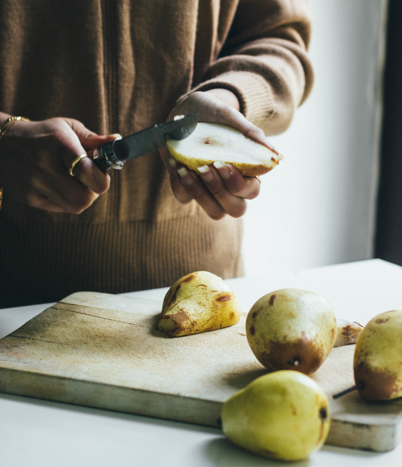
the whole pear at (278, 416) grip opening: 2.8 inches
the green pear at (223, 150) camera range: 24.2 inches
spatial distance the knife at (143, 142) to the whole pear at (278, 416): 11.7 inches
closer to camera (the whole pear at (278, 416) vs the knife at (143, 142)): The whole pear
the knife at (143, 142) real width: 0.8 inches
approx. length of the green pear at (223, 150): 4.3 inches
